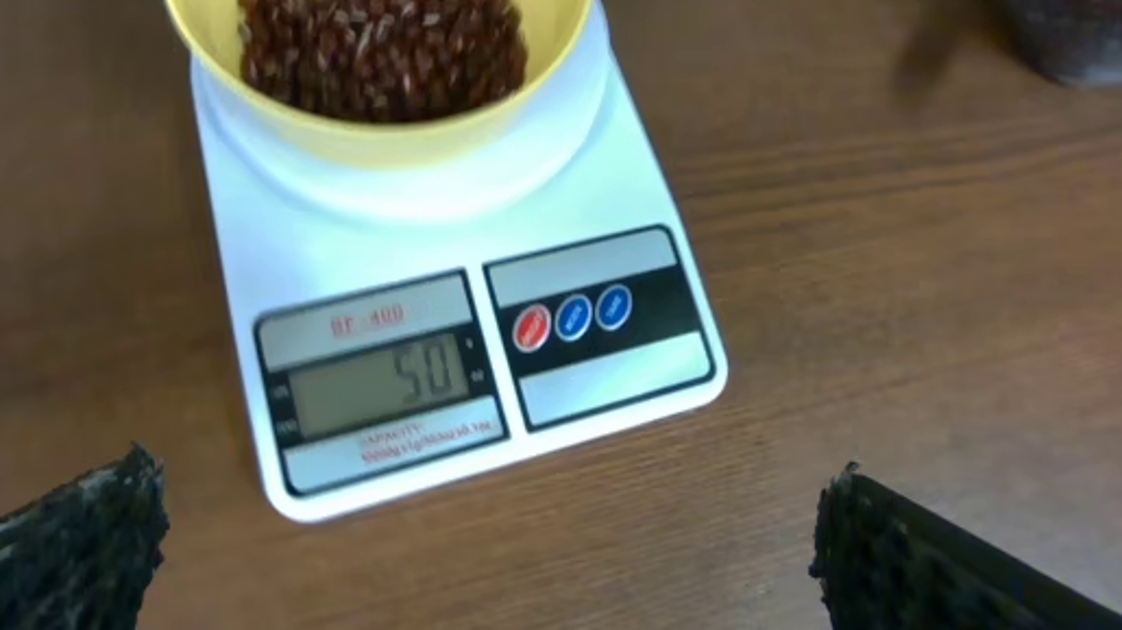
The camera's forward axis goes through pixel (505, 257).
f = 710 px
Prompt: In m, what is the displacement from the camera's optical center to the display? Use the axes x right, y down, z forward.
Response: (-0.031, 0.038, 0.220)

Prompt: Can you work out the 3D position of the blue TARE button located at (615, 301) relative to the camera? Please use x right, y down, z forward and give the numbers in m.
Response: (0.038, 0.015, 0.237)

